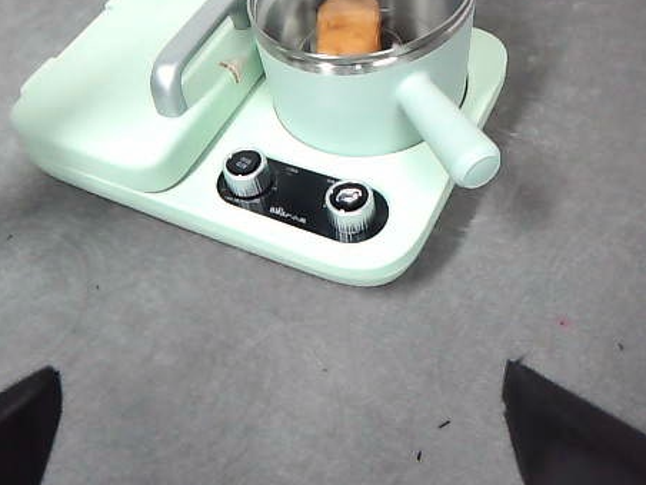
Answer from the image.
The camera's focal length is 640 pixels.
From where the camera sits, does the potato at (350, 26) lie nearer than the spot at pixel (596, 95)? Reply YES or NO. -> YES
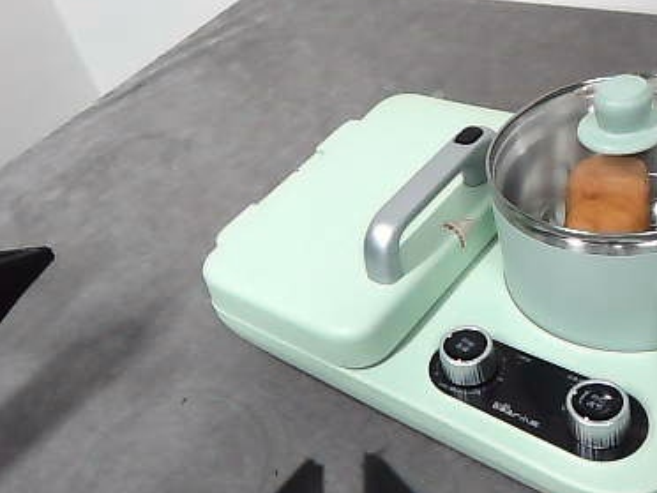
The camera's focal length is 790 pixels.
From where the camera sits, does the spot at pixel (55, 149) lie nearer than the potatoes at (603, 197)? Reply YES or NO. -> NO
